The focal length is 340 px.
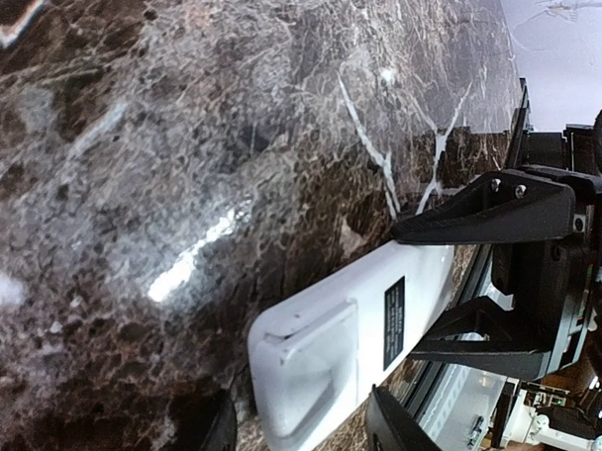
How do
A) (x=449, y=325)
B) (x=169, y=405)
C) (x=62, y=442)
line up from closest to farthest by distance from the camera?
(x=62, y=442), (x=169, y=405), (x=449, y=325)

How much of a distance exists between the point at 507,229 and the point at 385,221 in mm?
54

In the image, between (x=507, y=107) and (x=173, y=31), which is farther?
(x=507, y=107)

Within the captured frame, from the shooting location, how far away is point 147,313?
0.250ft

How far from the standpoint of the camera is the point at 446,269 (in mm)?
161

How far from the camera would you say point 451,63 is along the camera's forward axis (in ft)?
0.67

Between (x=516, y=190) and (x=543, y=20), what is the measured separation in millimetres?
529

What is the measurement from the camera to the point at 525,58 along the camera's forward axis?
46.5cm

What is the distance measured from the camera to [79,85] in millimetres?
59

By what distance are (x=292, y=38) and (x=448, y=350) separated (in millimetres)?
149

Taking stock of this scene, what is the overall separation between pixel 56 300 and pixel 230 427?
0.196 ft

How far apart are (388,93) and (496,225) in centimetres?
7.5

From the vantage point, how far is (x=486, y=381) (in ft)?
1.28

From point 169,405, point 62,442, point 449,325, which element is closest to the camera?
point 62,442

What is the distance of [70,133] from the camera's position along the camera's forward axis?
0.195 ft

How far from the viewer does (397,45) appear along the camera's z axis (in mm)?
150

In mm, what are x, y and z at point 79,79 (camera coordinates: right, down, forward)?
(-48, -32, 59)

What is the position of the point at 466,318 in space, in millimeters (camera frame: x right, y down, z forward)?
(95, 54, 175)

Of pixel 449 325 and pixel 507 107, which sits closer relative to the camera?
pixel 449 325

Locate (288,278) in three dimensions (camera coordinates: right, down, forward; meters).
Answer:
(-0.004, 0.017, 0.109)

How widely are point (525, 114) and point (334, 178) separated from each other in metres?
0.47

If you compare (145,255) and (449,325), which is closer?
(145,255)

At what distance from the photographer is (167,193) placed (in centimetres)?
7.8
